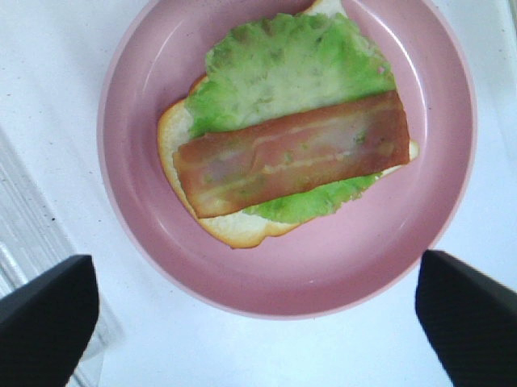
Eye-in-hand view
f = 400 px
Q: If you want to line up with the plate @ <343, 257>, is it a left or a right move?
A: right
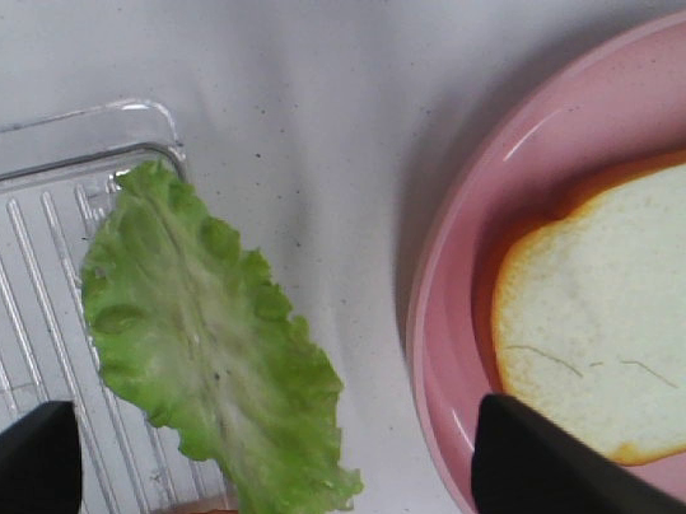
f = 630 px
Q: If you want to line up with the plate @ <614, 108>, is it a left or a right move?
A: right
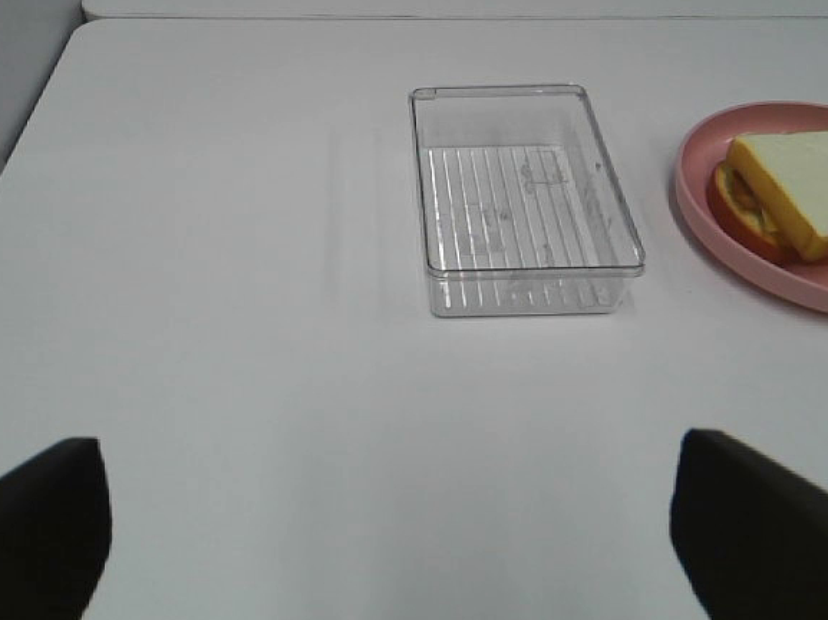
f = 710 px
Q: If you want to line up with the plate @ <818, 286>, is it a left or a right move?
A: right
